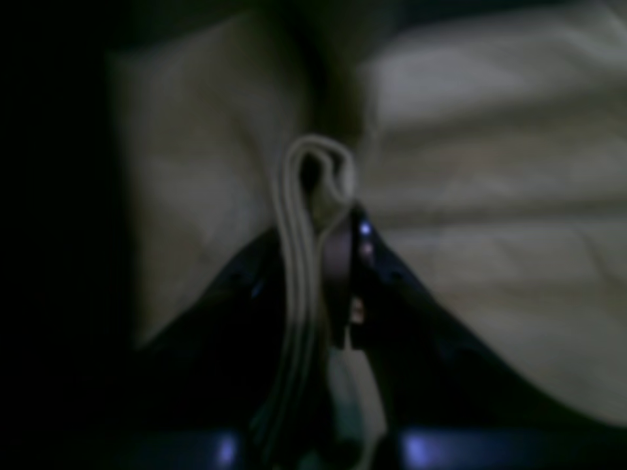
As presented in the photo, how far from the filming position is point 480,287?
14.3 cm

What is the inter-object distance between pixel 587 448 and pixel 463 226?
0.114 metres

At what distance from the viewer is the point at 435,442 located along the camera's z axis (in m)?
0.040

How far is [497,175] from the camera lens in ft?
0.469

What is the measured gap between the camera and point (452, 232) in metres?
0.147

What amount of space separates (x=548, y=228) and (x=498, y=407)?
4.56 inches

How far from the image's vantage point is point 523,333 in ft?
0.462

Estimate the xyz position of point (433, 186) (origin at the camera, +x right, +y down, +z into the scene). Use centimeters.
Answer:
(5.0, -2.0, 14.7)

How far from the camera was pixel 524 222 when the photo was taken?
0.464 ft

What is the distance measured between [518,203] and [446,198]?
1.12 inches

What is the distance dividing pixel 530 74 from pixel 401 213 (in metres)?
0.073

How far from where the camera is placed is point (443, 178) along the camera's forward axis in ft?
0.480

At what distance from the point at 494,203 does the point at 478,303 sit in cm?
4.1

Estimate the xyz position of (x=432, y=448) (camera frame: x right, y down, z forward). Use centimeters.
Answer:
(1.4, 2.4, 4.0)

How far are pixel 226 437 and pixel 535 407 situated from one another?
0.043 meters

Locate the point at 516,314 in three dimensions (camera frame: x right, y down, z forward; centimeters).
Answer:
(8.2, 3.2, 14.1)

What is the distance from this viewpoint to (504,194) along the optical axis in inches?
5.62

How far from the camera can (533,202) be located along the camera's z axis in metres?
0.141
